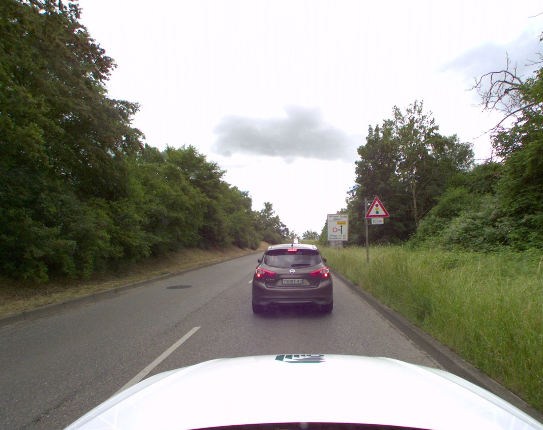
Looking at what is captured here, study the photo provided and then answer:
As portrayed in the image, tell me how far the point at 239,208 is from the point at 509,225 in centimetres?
3224

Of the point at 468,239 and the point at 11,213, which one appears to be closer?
the point at 11,213

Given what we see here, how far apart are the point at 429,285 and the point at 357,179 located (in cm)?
2764

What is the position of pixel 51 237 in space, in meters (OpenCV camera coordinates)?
(-6.75, 0.73, 9.80)

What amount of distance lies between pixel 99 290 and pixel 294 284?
6123mm

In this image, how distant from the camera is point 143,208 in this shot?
568 inches

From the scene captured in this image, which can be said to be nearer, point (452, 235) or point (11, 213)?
point (11, 213)

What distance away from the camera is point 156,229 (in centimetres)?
1523

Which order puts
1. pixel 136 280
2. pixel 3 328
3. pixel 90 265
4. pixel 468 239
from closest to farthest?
pixel 3 328, pixel 90 265, pixel 136 280, pixel 468 239

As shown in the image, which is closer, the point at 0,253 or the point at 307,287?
the point at 307,287

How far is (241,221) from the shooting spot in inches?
1399

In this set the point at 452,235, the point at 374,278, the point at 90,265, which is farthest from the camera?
the point at 452,235

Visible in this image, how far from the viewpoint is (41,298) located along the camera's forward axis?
24.9 ft

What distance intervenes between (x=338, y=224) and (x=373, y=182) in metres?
11.4

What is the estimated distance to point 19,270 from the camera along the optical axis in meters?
8.83

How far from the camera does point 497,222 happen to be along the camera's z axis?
14.4 metres

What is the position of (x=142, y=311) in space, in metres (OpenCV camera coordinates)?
(-2.89, 2.17, 6.83)

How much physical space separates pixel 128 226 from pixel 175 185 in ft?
18.9

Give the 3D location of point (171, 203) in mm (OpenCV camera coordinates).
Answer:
(-5133, -522, 16103)

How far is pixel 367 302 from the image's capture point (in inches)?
282

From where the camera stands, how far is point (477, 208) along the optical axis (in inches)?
622

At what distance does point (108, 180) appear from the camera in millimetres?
12779

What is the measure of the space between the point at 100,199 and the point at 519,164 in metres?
17.4
